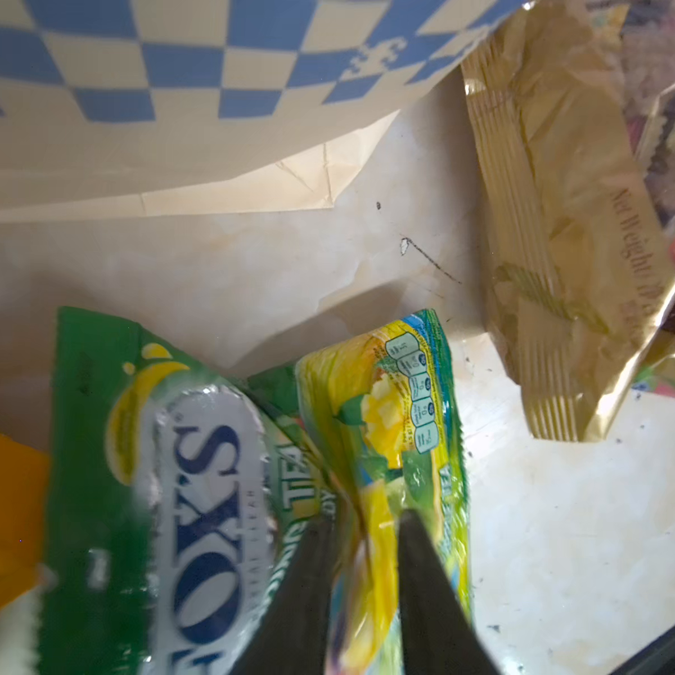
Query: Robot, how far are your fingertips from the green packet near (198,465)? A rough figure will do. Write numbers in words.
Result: five centimetres
